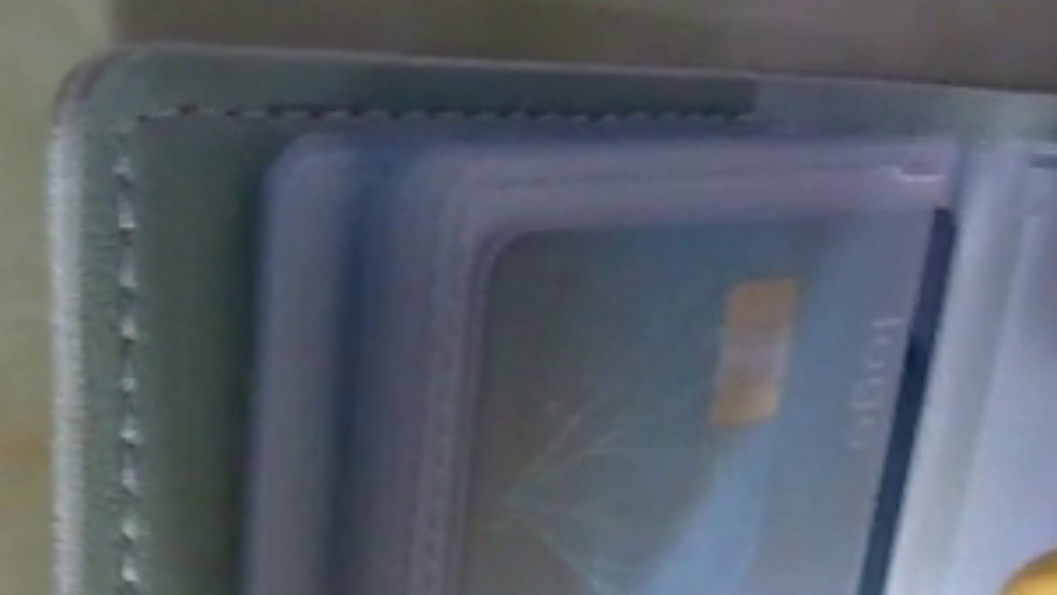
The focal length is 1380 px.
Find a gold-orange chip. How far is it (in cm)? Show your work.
Location: (761, 330)
Edge pixels: (743, 425), (765, 280)
Size in pixels = √((765 − 743)² + (425 − 280)²) = 147 px
Real size ≈ 1.1 cm
Distance from the camera = focal length × real size / size in pixels = 1380 × 1.1 / 147 = 10.3 cm
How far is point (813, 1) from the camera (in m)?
0.11
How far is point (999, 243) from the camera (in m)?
0.13
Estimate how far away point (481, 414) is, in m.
0.09
